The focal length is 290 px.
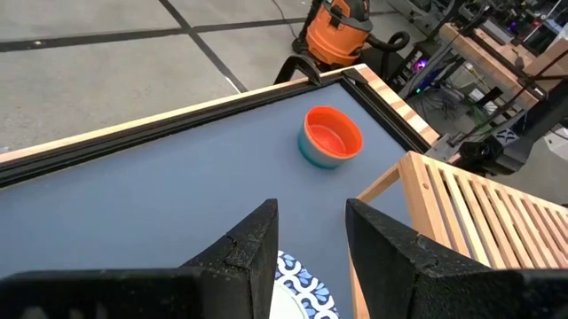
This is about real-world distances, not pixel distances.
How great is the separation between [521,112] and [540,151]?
348.7 centimetres

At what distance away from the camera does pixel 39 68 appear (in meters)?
1.44

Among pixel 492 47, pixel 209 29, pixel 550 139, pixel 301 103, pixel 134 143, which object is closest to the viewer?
pixel 134 143

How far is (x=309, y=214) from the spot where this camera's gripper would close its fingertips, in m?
0.37

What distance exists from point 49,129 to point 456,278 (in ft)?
5.38

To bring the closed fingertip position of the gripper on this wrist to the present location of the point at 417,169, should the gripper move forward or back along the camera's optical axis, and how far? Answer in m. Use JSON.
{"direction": "forward", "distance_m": 0.265}

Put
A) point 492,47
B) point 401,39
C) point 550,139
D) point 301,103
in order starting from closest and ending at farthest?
point 301,103 → point 492,47 → point 401,39 → point 550,139

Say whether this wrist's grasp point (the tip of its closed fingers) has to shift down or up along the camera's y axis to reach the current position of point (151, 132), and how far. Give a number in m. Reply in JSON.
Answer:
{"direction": "up", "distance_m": 0.065}

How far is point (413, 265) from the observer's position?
61 mm

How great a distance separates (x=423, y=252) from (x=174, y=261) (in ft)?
1.15

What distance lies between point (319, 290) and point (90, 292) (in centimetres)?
33.0

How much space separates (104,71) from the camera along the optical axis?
1.59 m

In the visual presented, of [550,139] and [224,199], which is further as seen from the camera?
[550,139]

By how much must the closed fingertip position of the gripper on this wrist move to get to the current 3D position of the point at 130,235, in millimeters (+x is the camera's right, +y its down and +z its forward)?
(-203, 70, 241)

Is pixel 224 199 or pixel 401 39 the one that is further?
pixel 401 39

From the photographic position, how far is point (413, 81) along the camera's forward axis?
78.78 inches

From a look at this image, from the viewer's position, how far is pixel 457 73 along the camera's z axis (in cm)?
310.6

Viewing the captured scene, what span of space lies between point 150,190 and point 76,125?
1244 millimetres

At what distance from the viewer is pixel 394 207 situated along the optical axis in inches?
22.32

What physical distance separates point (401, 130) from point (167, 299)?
768 millimetres

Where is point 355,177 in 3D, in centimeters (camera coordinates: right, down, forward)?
(13.7, 3.0, 57.3)

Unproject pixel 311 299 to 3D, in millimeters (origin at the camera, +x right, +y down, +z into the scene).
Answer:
(28, 159, 332)

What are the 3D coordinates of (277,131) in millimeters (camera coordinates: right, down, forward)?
(-18, -61, 564)

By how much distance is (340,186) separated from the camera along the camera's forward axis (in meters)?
0.54

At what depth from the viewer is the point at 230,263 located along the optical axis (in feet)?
0.20

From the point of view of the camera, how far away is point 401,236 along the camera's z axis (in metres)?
0.07

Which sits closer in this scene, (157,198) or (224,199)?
(157,198)
